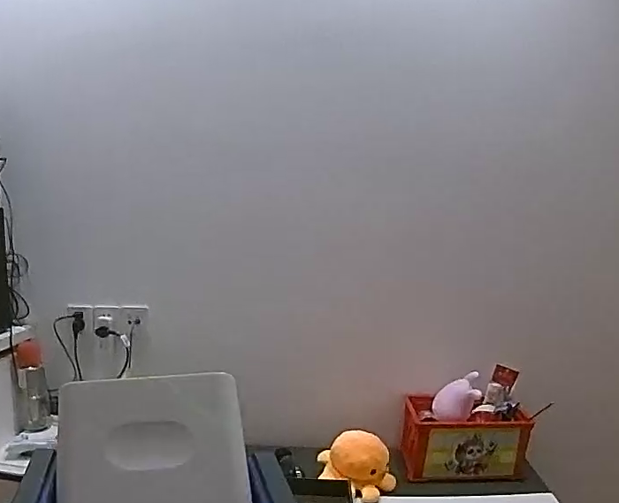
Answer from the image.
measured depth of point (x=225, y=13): 4.7 ft
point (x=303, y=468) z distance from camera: 4.1 ft
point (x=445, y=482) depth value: 4.1 ft
